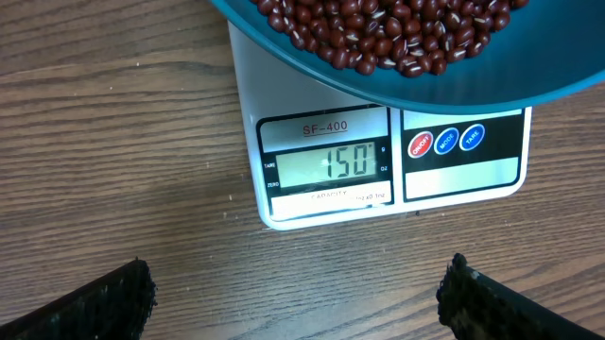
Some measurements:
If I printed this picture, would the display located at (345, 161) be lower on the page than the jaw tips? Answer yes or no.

no

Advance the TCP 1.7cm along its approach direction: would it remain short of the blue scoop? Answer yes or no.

yes

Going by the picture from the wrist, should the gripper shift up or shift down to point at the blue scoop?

up

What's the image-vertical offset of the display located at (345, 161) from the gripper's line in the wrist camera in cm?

0.5cm up

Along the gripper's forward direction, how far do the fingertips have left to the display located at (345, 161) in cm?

7.7cm

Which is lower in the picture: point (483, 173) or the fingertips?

the fingertips

